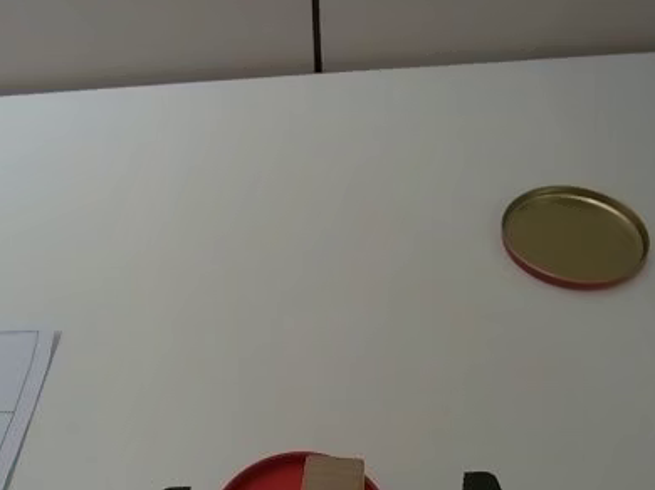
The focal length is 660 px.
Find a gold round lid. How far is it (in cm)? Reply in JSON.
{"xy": [575, 234], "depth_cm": 32.3}
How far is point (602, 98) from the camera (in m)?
0.389
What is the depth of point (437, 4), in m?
0.396
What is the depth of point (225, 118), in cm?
38.7
